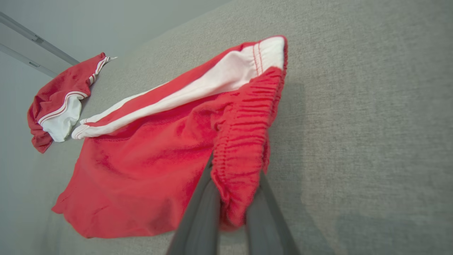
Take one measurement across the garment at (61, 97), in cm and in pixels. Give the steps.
Real span ≈ 24.7 cm
Endpoints: (33, 145), (84, 61)
Span in the image = √((84 - 33)² + (145 - 61)²) = 98 px
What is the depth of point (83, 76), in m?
0.443
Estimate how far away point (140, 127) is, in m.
0.168
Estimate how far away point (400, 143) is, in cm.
9.2
